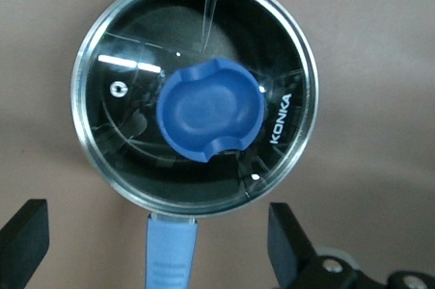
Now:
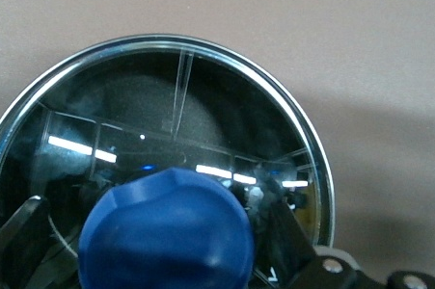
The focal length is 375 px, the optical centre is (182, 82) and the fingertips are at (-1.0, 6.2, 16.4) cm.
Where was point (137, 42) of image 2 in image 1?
out of view
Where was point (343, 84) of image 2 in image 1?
[336, 18]
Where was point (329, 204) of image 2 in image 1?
[314, 102]
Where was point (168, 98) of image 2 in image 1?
[197, 24]
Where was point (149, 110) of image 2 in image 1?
[183, 33]
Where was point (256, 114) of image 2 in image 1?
[265, 36]
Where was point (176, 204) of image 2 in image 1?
[218, 80]
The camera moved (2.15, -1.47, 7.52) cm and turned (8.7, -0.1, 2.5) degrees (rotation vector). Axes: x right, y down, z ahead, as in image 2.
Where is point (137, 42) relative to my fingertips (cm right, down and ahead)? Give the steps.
In image 1: out of view, so can't triangulate
Estimated depth ≈ 18.5 cm
Right of the camera = (x − centre x) × depth ÷ focal length = (137 − 182) × 18.5 ÷ 375 = -2.2 cm
Down from the camera = (y − centre y) × depth ÷ focal length = (42 − 82) × 18.5 ÷ 375 = -2.0 cm
Offset = (right, down, depth) − fingertips = (-2.2, -2.0, 18.5) − (-1.0, 6.2, 16.4) = (-1.2, -8.2, 2.1) cm
Would the fingertips close on that exact spot? no
